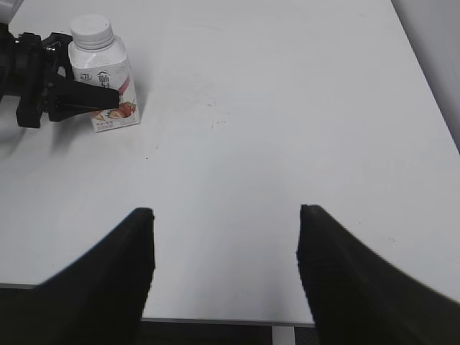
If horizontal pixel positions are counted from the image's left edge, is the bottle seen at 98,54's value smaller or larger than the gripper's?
Smaller.
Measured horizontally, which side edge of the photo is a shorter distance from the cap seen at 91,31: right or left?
Left.
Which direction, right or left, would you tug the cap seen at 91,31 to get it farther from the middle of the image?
Left.
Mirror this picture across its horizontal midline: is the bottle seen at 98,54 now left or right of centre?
Left.
